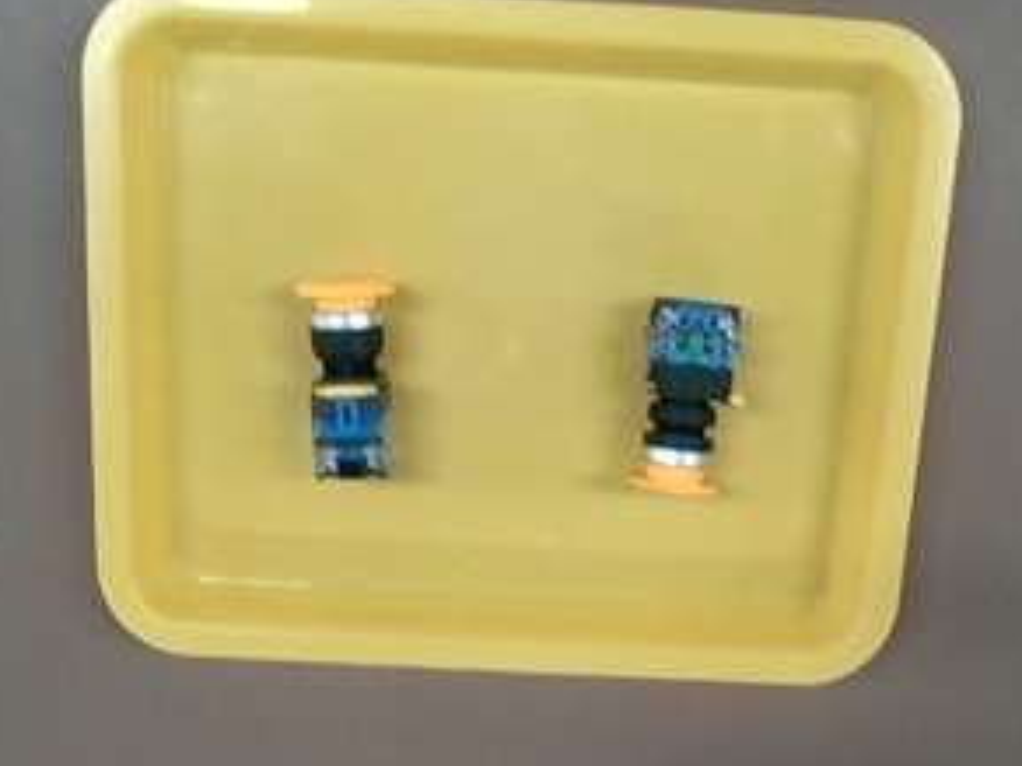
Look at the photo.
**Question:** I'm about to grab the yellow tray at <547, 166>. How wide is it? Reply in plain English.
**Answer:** 33.2 centimeters, roughly.

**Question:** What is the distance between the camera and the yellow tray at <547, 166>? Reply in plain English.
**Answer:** Estimated at 54.4 centimeters.

